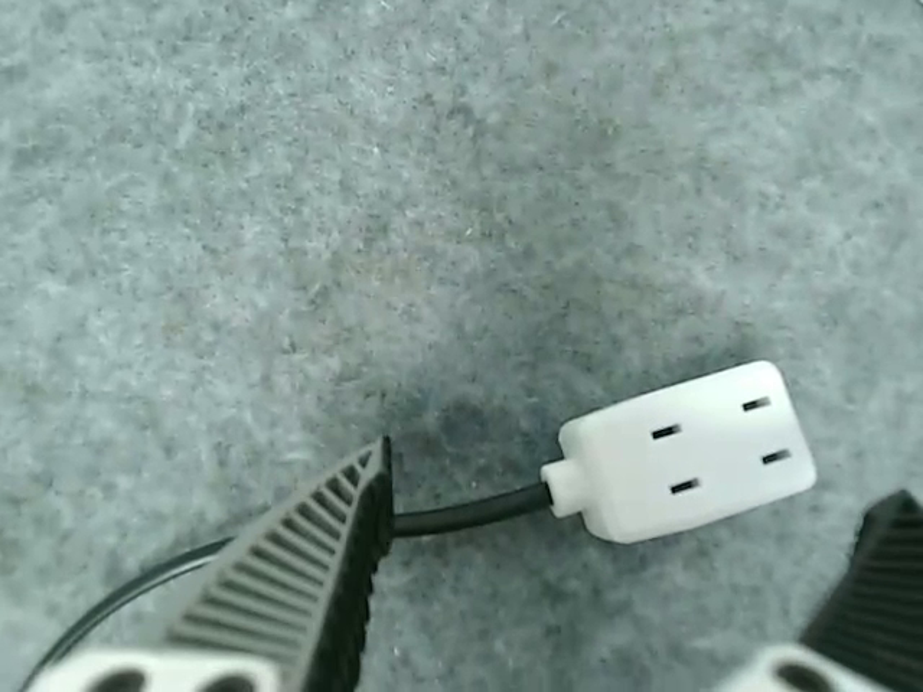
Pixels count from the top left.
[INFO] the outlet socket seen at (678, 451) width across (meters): 0.03
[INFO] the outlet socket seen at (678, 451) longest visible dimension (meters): 0.06
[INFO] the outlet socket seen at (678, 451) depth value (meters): 0.14
